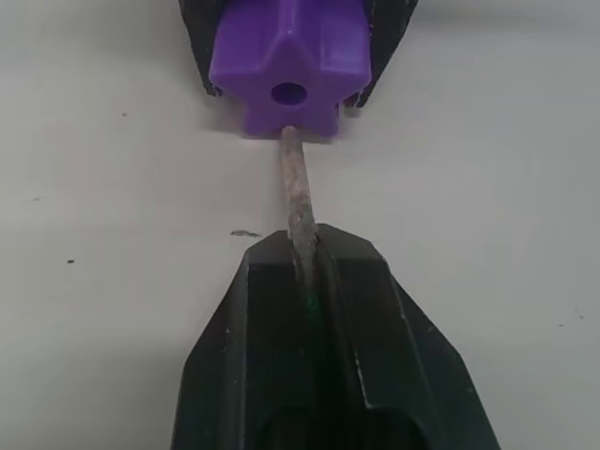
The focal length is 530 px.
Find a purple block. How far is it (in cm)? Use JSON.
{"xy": [295, 58], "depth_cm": 10.1}
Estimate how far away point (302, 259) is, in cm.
9.1
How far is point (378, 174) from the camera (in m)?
0.118
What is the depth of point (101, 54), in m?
0.134
